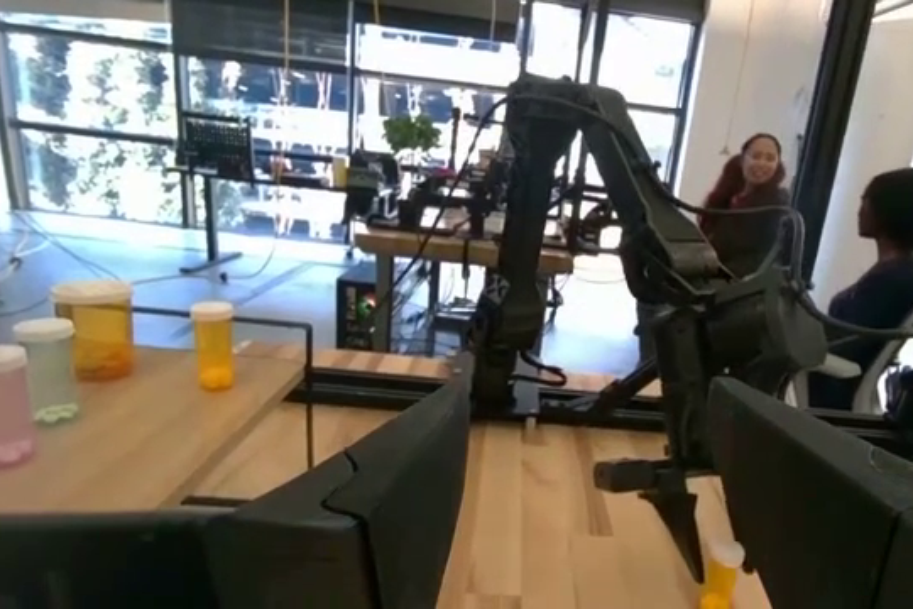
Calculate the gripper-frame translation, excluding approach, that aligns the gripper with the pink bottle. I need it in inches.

11.4 inches left, then 3.8 inches down

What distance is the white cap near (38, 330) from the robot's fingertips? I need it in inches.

14.5 inches

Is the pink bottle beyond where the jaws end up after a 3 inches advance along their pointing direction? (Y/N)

Y

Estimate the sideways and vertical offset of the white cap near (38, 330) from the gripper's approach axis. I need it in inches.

12.0 inches left, then 2.5 inches down

